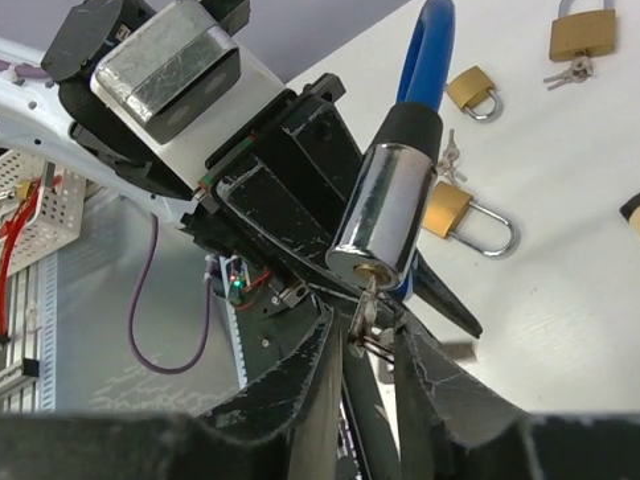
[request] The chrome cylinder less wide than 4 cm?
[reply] Yes.
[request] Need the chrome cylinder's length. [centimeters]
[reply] 4.4
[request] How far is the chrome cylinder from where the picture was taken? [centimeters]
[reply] 14.4
